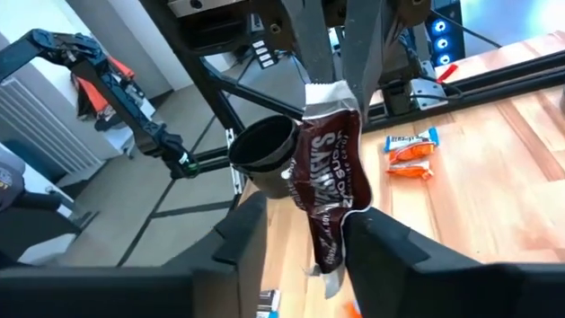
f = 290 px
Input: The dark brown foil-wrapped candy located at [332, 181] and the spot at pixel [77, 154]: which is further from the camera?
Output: The spot at pixel [77, 154]
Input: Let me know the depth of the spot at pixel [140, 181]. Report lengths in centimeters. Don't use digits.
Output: Three hundred six centimetres
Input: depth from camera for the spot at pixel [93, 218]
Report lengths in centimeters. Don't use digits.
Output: Two hundred ninety centimetres
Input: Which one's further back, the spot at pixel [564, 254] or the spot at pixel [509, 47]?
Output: The spot at pixel [509, 47]
